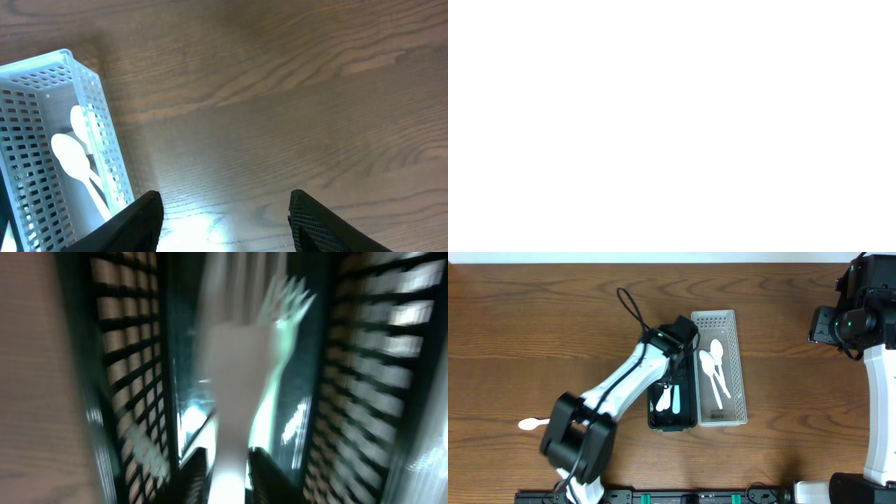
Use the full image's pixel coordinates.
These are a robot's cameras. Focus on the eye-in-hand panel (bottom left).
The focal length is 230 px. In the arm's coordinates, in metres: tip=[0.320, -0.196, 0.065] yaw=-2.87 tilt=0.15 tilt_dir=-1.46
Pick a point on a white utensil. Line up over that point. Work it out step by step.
White utensil: at (234, 363)
Where the gripper would land: (222, 403)
Error right in the image ≈ 0.008 m
Error up in the image ≈ 0.027 m
Image right, in the arm's axes = (cos(yaw), sin(yaw)) = (cos(-2.87), sin(-2.87)) = (-0.963, -0.268)
Image up, in the arm's axes = (-sin(yaw), cos(yaw)) = (0.268, -0.963)
Move = error right × image right + error up × image up = 0.008 × (-0.963, -0.268) + 0.027 × (0.268, -0.963) = (0.000, -0.028) m
Target = tip + move = (0.320, -0.196) + (0.000, -0.028) = (0.320, -0.224) m
Distance to move = √(0.000² + (-0.028)²) = 0.028 m
Lined up before moving (within 0.02 m)? 0.028 ≥ 0.02, so no
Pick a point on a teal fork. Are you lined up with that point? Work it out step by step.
Teal fork: at (284, 335)
Where the gripper would land: (222, 403)
Error right in the image ≈ 0.038 m
Error up in the image ≈ 0.043 m
Image right, in the arm's axes = (cos(yaw), sin(yaw)) = (cos(-2.87), sin(-2.87)) = (-0.963, -0.268)
Image up, in the arm's axes = (-sin(yaw), cos(yaw)) = (0.268, -0.963)
Move = error right × image right + error up × image up = 0.038 × (-0.963, -0.268) + 0.043 × (0.268, -0.963) = (-0.025, -0.052) m
Target = tip + move = (0.320, -0.196) + (-0.025, -0.052) = (0.295, -0.248) m
Distance to move = √((-0.025)² + (-0.052)²) = 0.058 m
Lined up (within 0.02 m)? 0.058 ≥ 0.02, so no
